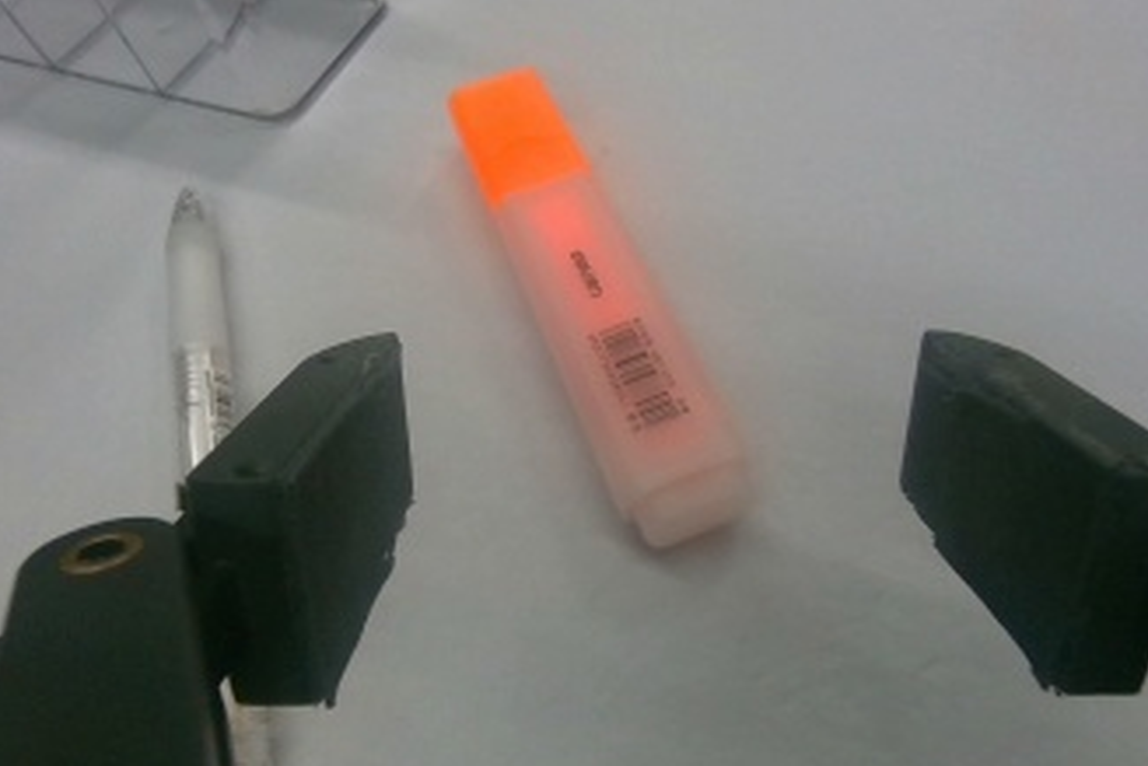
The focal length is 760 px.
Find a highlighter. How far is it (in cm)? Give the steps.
Position in the image: (596, 309)
Edge pixels: (541, 329), (653, 280)
Span in the image = sqrt((653 - 541)**2 + (329 - 280)**2) = 122 px
True span ~ 2.4 cm
Distance = focal length * true span / span in the image = 760 * 2.4 / 122 = 15.0 cm
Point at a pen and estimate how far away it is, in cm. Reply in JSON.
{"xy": [204, 348], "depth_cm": 16.2}
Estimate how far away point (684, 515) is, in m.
0.132
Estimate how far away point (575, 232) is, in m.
0.158
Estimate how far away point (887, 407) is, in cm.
15.0
